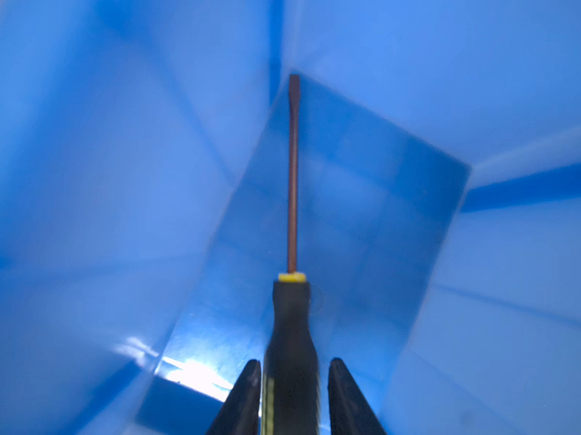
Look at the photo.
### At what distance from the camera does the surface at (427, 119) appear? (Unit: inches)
4.7 inches.

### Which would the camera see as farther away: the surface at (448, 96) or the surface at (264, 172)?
The surface at (264, 172).

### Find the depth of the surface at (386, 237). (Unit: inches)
5.4 inches.

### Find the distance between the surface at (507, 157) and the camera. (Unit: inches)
4.8 inches.

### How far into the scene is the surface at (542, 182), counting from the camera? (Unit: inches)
4.0 inches.

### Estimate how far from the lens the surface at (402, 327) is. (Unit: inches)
5.5 inches.

